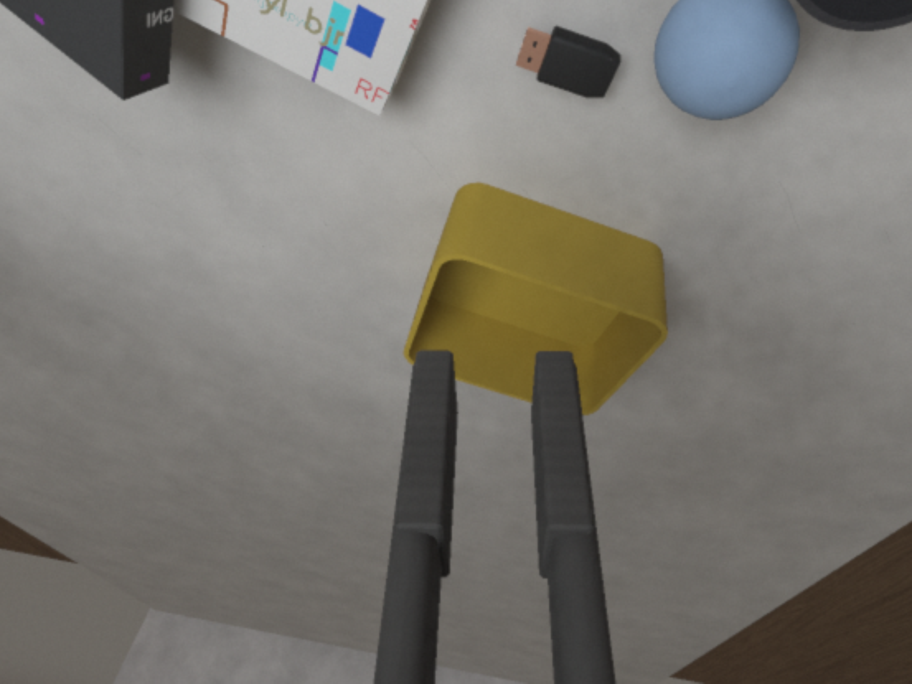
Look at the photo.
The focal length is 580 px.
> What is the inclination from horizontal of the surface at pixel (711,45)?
35 deg.
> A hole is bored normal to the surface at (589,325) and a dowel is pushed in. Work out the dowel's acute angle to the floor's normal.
0 deg.
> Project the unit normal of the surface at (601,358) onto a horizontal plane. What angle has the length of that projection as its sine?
90 deg.
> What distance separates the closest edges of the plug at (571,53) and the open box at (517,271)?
60 mm.
